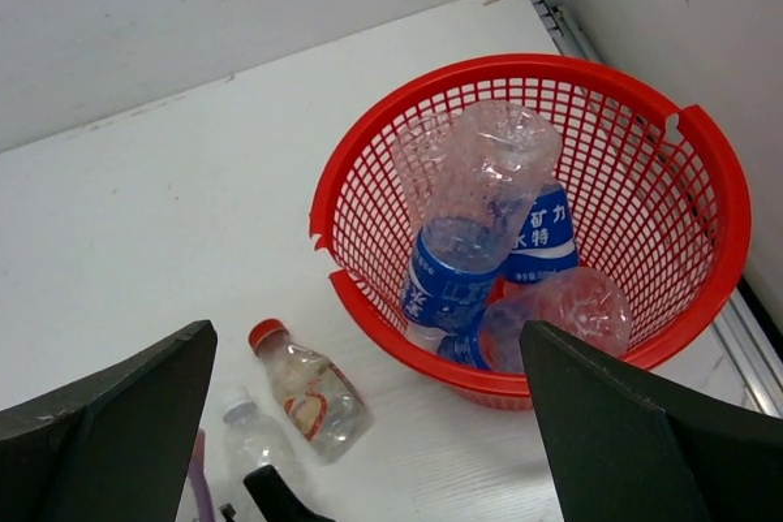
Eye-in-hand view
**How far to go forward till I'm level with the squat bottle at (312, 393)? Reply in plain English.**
130 millimetres in the pointing direction.

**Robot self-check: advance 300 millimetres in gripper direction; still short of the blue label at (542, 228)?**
no

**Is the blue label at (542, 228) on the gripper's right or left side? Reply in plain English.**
Confirmed: right.

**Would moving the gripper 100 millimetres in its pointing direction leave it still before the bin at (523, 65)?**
yes

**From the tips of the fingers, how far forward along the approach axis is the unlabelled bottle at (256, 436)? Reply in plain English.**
117 millimetres more.

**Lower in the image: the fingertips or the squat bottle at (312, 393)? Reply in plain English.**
The squat bottle at (312, 393) is lower in the image.

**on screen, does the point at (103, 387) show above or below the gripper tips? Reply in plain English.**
In the image, the point at (103, 387) is below the gripper tips.

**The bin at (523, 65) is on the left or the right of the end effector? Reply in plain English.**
I'm going with right.

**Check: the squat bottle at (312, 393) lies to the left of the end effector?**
yes

